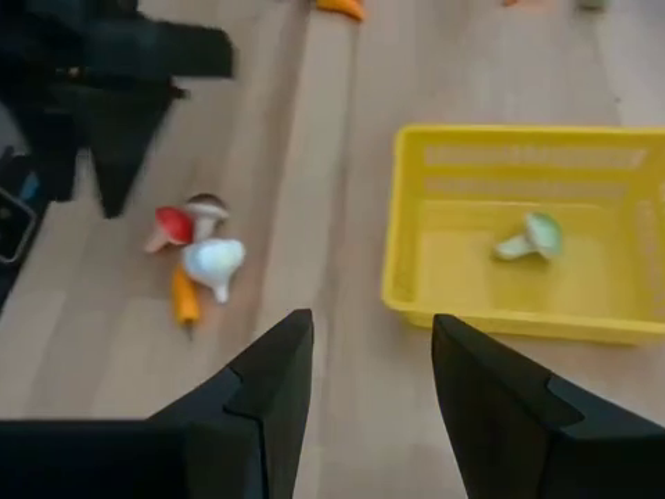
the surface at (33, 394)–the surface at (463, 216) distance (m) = 0.29
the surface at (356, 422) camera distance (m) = 0.24
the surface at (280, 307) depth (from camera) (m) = 0.28
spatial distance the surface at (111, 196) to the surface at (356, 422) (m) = 0.18
